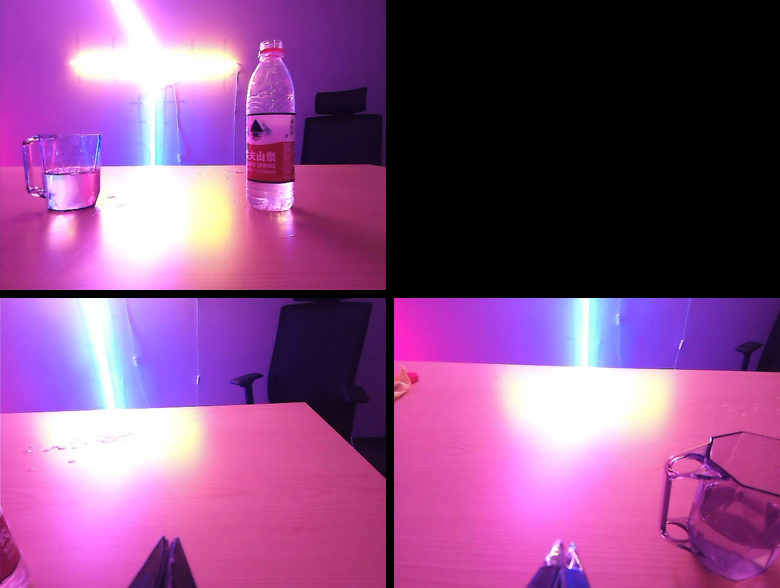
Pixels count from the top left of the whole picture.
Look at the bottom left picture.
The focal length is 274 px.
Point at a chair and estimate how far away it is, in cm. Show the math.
Pixel: (319, 358)
Opposite edges: (269, 367), (356, 370)
Size in the image = sqrt((356 - 269)^2 + (370 - 367)^2) = 87 px
True size: about 45.2 cm
Depth = focal length * true size / size in the image = 274 * 45.2 / 87 = 142.4 cm
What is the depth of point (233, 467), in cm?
44.5
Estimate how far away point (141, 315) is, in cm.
170.0
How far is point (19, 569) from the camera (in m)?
0.24
